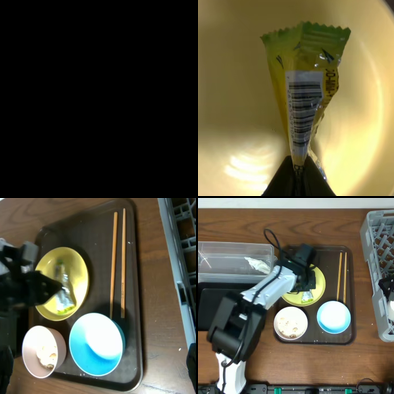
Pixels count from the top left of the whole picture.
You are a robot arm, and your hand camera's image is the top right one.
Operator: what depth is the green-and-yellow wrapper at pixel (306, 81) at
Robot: Approximately 79 mm.
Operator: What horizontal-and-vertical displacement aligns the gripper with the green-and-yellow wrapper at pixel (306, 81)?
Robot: Jog 5 mm right and 44 mm up.
